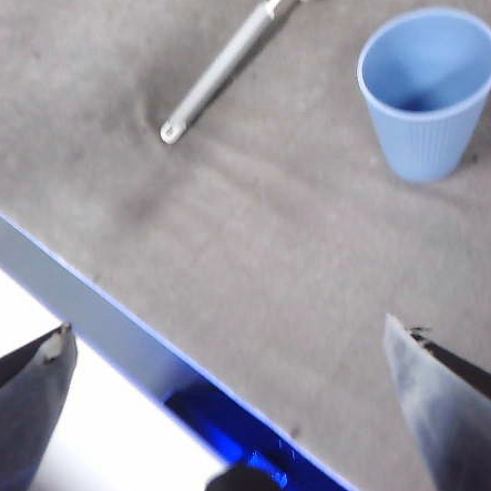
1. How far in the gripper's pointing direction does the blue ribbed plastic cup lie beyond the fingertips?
259 millimetres more.
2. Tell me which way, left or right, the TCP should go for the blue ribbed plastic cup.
Should be right.
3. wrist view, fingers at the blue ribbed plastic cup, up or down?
That's a move up.
